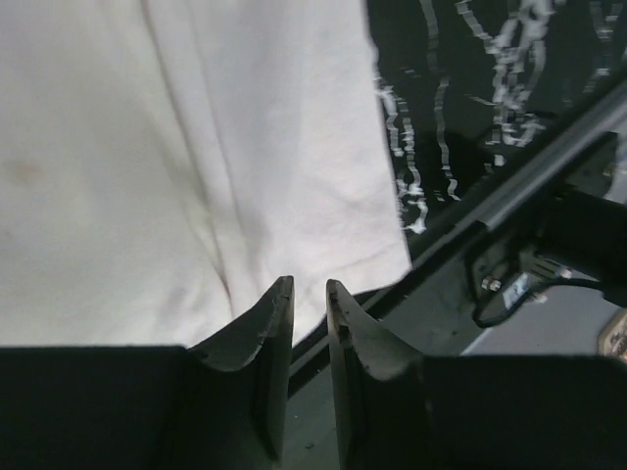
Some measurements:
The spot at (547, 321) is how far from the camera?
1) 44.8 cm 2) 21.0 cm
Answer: 1
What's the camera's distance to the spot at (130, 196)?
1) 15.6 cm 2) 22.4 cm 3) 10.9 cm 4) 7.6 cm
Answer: 1
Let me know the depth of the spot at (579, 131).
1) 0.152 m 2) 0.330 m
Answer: 2
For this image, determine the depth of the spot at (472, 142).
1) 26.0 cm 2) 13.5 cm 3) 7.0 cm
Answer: 1
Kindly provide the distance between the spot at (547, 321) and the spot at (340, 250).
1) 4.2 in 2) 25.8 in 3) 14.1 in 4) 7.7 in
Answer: 3
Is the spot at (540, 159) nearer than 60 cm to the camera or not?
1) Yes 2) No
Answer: 1
